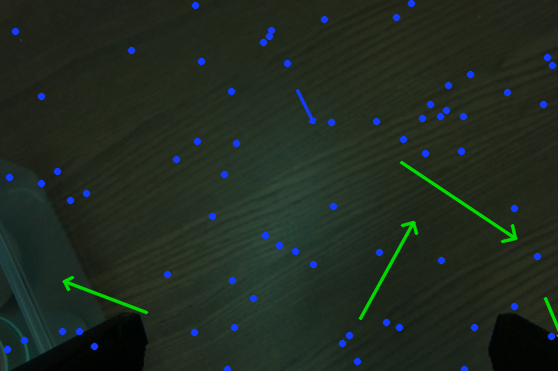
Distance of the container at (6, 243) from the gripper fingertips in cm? 29.0
